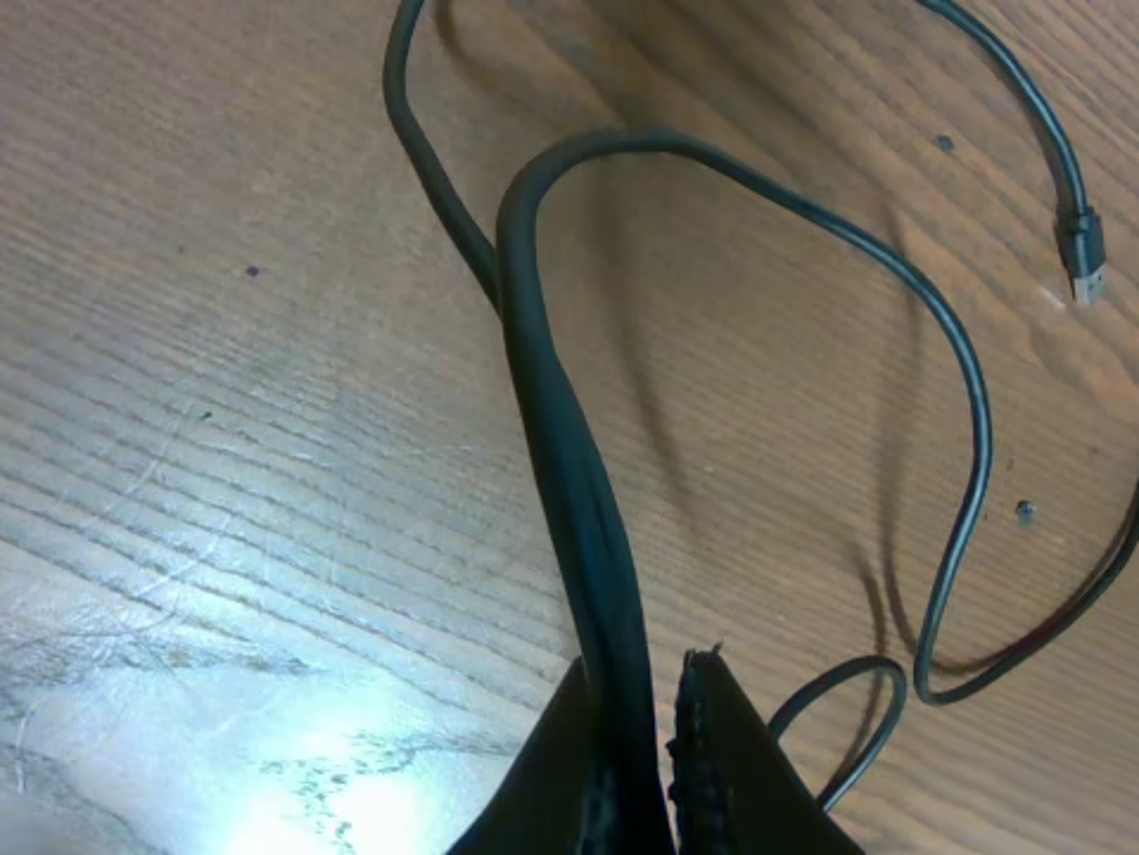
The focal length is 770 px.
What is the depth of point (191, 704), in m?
0.211
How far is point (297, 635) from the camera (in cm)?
21.7
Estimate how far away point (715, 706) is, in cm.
7.8
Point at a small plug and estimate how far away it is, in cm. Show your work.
Location: (1083, 250)
Edge pixels: (1079, 215), (1088, 303)
Apparent size = sqrt((1088 - 1079)^2 + (303 - 215)^2) = 88 px
Real size ≈ 3.2 cm
Depth = focal length * real size / apparent size = 770 * 3.2 / 88 = 28.0 cm
